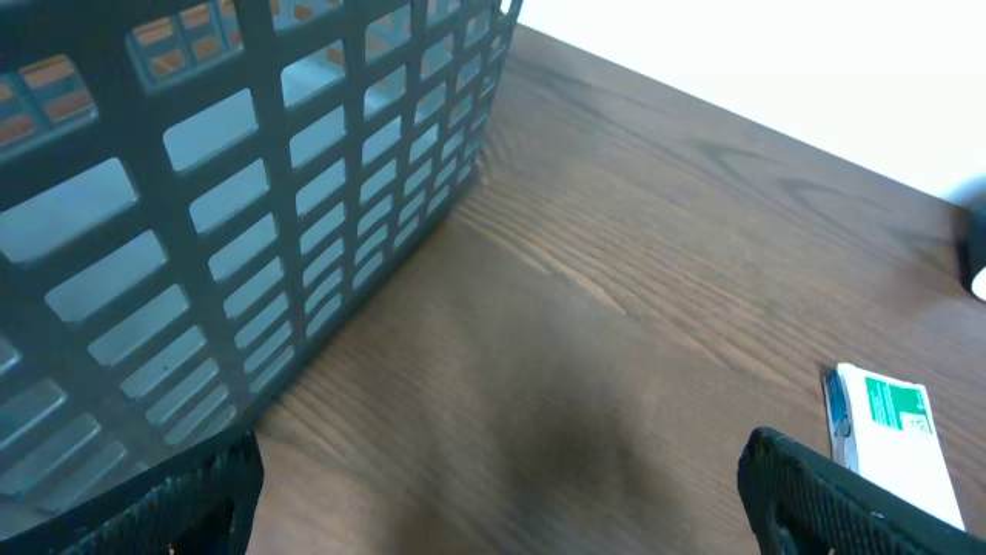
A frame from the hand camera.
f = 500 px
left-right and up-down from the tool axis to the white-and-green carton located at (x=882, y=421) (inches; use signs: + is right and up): (9.1, -5.4)
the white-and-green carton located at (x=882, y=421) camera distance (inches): 11.7
